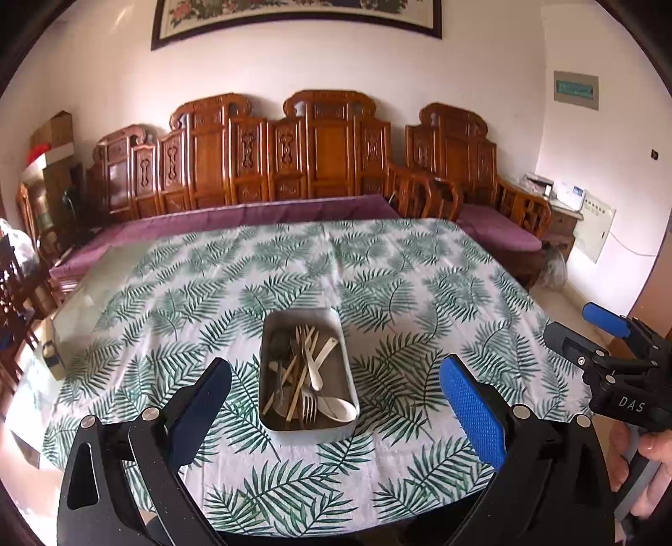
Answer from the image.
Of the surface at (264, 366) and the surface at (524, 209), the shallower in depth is the surface at (264, 366).
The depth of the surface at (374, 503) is 22.5 centimetres.
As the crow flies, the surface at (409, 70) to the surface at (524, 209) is 111.0 centimetres.
